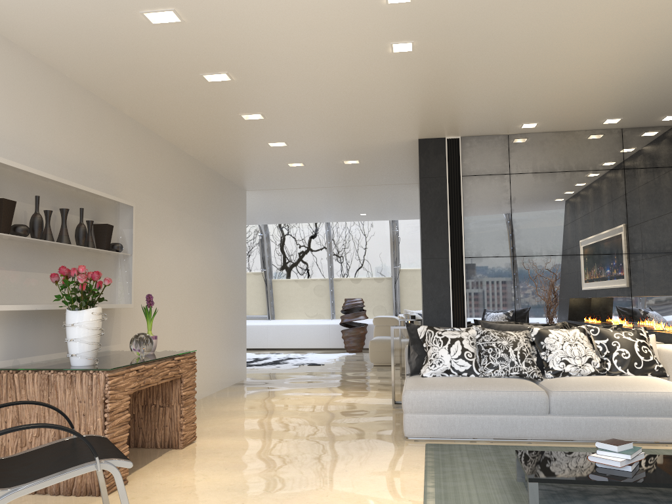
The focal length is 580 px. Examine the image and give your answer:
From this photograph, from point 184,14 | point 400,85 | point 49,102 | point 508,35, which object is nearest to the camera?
point 184,14

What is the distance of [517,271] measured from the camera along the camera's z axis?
607 centimetres

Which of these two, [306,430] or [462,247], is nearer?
[306,430]

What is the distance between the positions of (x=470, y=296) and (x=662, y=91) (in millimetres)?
2568

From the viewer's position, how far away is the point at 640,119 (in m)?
5.77

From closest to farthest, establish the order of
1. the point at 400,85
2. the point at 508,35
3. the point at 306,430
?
the point at 508,35 → the point at 400,85 → the point at 306,430

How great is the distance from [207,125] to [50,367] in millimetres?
2927

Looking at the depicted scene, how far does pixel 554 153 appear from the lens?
20.1 feet

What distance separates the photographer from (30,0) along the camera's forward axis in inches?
133

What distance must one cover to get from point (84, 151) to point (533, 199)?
4344 mm

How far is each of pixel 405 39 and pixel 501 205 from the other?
2739mm

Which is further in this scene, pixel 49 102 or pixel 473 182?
pixel 473 182

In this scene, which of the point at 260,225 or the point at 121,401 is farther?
the point at 260,225

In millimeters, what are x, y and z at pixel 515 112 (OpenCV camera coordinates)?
(1694, -1316, 5494)

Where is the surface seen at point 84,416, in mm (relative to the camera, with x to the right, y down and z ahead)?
(-1523, 997, 3531)

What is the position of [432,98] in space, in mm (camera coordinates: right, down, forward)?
(838, -1342, 5075)

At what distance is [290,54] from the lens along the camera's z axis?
4.14 metres

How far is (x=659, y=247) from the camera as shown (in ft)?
19.3

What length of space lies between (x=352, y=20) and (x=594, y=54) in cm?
185

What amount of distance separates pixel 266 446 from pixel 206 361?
9.23ft

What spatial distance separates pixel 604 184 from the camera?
6020mm

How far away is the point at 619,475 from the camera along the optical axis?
3.12m

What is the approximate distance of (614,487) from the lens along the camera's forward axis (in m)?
3.47
